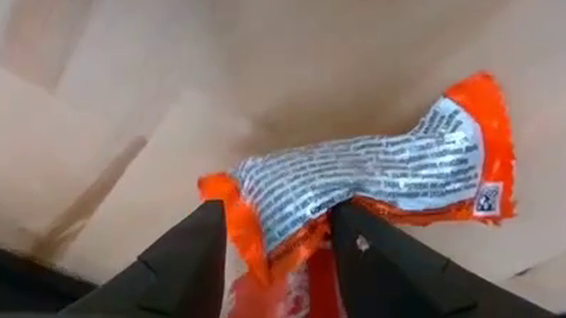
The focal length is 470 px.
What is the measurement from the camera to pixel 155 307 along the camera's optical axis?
0.195 feet

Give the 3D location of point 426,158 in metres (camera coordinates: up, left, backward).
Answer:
(0.000, -0.032, -0.109)

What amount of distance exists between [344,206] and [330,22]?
1.57 inches

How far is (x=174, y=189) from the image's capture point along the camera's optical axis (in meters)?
0.138

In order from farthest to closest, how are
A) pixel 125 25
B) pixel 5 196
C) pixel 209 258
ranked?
pixel 5 196
pixel 125 25
pixel 209 258

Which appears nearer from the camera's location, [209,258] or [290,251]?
[209,258]

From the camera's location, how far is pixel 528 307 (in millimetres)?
66

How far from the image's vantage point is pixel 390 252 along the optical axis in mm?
80

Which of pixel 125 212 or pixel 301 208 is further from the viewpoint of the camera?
pixel 125 212

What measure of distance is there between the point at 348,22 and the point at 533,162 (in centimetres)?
6.8

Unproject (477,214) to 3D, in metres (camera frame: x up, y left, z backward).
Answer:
(-0.013, -0.046, -0.116)

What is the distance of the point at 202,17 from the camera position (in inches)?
3.87

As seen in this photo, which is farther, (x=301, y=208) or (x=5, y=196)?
(x=5, y=196)

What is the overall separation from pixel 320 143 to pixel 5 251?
0.123 meters

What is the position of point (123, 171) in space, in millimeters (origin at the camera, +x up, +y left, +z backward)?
(-4, 47, -132)

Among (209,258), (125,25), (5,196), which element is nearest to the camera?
(209,258)

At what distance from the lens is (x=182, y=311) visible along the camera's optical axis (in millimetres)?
60

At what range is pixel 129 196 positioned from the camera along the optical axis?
0.460ft

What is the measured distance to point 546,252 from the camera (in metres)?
0.160

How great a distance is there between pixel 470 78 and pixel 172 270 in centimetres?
8.0

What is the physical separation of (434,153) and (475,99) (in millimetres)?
15

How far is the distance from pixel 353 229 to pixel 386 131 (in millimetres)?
37

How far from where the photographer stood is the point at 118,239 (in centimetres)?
15.6
